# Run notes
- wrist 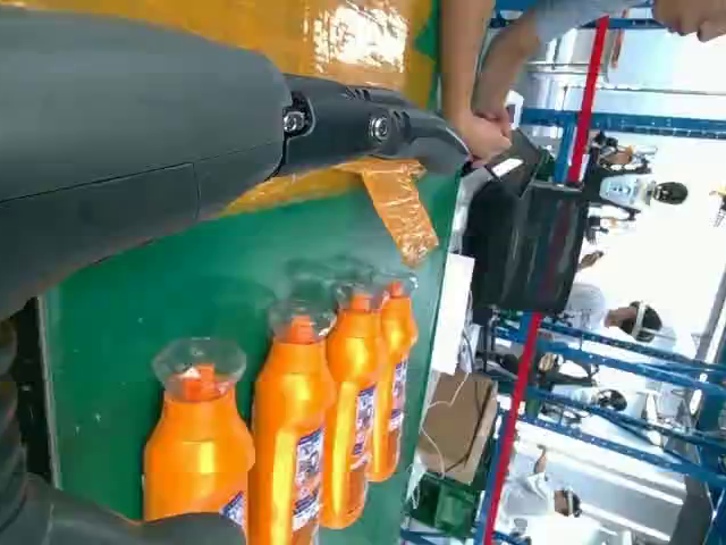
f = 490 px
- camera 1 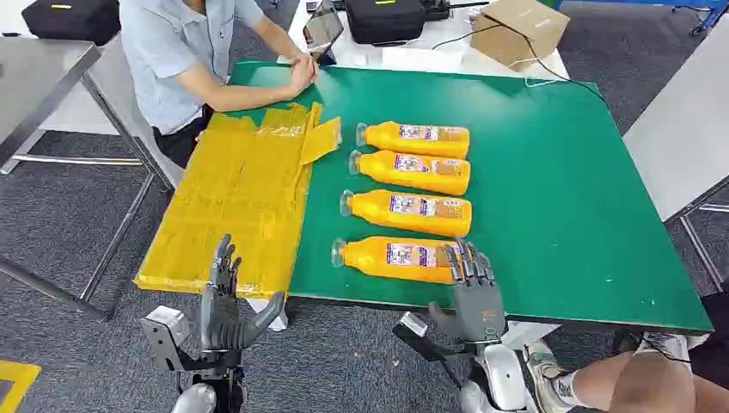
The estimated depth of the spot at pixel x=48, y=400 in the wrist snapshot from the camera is 27.2 cm.
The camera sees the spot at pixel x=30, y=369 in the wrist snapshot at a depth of 26.1 cm.
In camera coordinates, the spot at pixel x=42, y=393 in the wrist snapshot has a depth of 26.7 cm.
